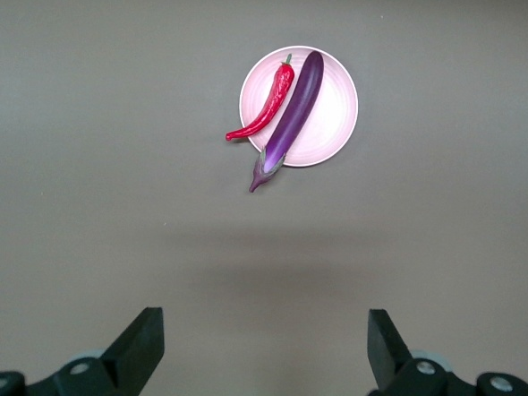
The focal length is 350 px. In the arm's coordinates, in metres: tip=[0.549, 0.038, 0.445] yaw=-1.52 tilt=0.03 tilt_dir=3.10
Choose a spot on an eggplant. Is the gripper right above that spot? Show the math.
Eggplant: at (294, 114)
Going straight down, the gripper lands at: (284, 189)
Offset right in the image ≈ 0.020 m
Offset up in the image ≈ 0.126 m
Image right, in the arm's axes = (cos(yaw), sin(yaw)) = (cos(-1.52), sin(-1.52)) = (0.051, -0.999)
Image up, in the arm's axes = (-sin(yaw), cos(yaw)) = (0.999, 0.051)
Move = offset right × image right + offset up × image up = 0.020 × (0.051, -0.999) + 0.126 × (0.999, 0.051) = (0.127, -0.014) m
Target = tip + move = (0.549, 0.038) + (0.127, -0.014) = (0.676, 0.024) m
Distance to move = √(0.127² + (-0.014)²) = 0.128 m
Lined up (within 0.02 m)? 0.128 ≥ 0.02, so no
